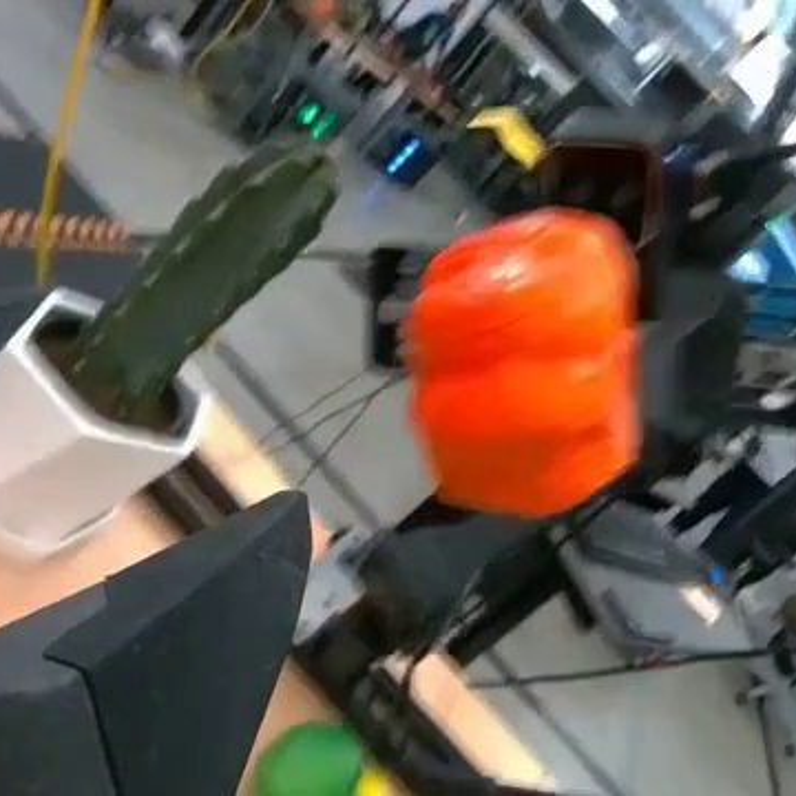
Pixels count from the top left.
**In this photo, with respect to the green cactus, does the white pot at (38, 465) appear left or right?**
left

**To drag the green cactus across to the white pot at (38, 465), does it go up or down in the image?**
down

